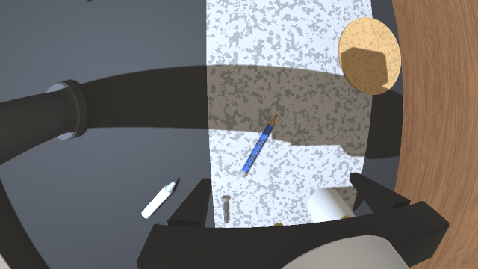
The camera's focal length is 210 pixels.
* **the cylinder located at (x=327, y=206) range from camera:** 24.1 cm
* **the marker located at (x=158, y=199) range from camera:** 27.4 cm
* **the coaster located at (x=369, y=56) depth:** 22.7 cm
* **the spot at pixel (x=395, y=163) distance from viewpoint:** 27.1 cm
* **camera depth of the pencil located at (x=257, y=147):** 25.6 cm
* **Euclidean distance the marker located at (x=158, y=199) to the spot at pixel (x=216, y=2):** 26.7 cm
